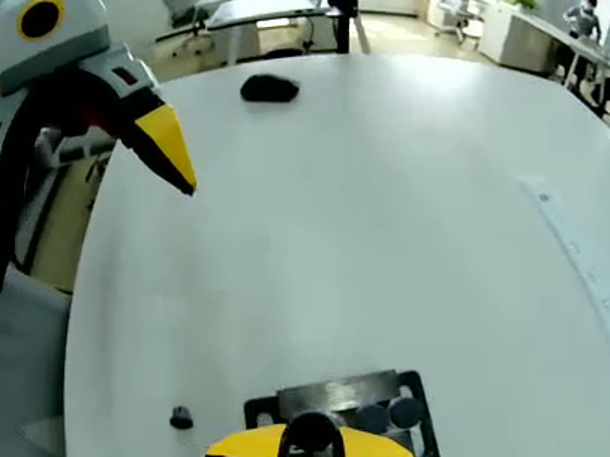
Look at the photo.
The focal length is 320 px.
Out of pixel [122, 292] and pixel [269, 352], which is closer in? Pixel [269, 352].
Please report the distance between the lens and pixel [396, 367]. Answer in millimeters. 222 millimetres.
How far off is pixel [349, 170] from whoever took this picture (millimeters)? 365 millimetres.
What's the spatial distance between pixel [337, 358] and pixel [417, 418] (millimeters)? 91 millimetres.
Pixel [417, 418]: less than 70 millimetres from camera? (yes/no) No.
